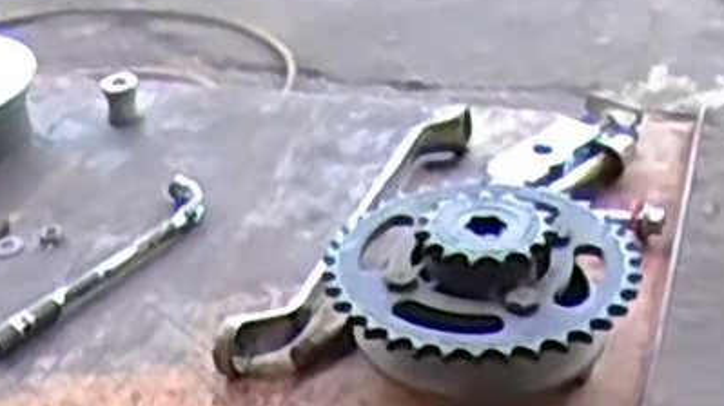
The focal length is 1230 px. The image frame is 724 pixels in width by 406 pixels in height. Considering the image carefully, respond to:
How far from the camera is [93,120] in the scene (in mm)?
839

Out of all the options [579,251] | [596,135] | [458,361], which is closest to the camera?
[458,361]

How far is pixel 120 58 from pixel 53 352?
4.941 ft

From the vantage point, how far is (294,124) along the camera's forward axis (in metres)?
0.802

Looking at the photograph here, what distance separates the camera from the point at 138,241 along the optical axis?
0.681 meters

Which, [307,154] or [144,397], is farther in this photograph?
[307,154]

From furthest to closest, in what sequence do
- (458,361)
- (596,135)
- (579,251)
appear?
(596,135)
(579,251)
(458,361)

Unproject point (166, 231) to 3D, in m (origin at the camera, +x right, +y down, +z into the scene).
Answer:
(-0.111, 0.016, 0.695)

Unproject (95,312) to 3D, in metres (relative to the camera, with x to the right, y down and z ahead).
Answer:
(-0.140, 0.058, 0.645)

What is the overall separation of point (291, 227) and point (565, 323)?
8.82 inches

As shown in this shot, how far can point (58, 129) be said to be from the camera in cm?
83.2

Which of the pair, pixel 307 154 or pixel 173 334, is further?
pixel 307 154

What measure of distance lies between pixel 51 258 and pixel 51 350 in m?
0.086

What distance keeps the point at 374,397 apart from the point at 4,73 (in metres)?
0.385

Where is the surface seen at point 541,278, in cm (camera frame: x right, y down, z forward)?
(8.0, 3.4, 54.8)

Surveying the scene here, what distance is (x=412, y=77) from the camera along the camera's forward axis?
6.090 feet

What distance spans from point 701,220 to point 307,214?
84.6 centimetres

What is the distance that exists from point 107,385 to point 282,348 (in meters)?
0.086

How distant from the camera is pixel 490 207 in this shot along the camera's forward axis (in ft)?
1.876

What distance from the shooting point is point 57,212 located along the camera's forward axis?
746 mm

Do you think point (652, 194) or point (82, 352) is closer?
point (82, 352)

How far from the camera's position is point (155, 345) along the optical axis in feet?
2.018

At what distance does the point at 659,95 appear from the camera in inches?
71.89
